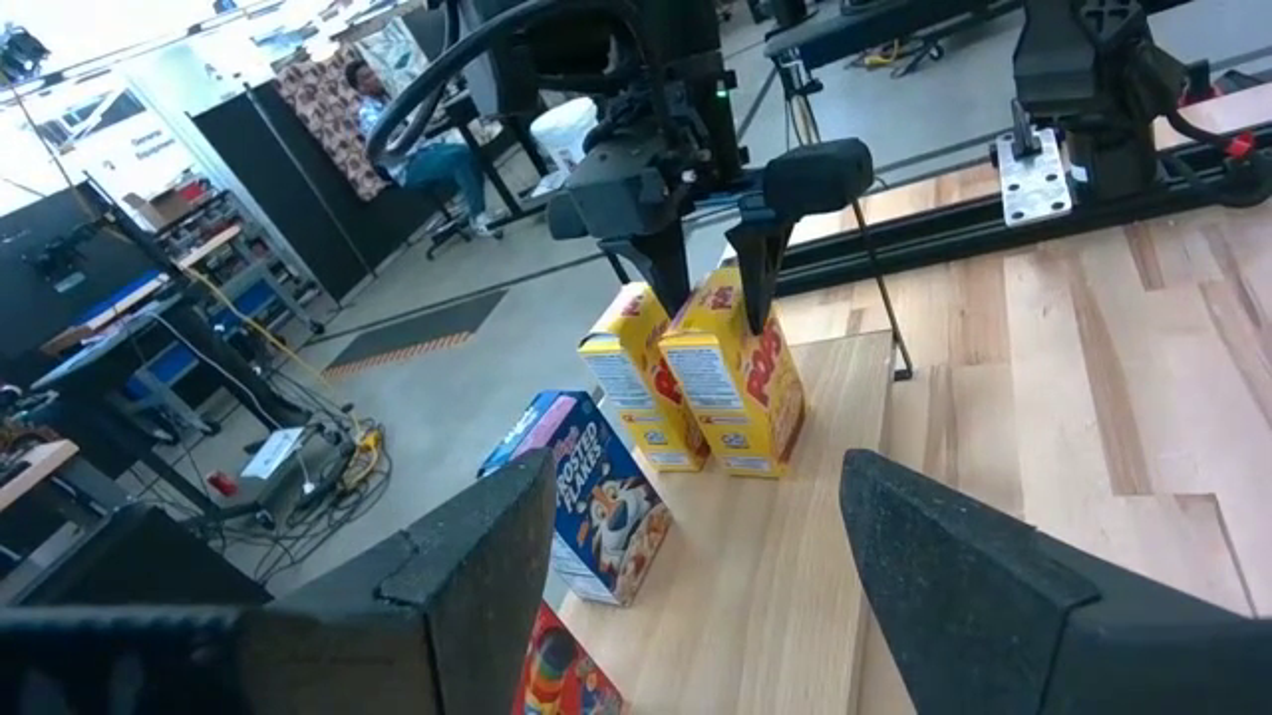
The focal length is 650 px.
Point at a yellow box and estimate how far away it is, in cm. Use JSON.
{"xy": [730, 364], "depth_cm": 37.6}
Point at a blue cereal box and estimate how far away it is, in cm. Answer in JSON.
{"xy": [611, 509], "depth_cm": 39.1}
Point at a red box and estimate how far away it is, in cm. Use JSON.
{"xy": [571, 674], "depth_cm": 31.4}
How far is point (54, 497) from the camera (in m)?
2.204
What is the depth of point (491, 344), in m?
3.234
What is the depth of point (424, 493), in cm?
240.6
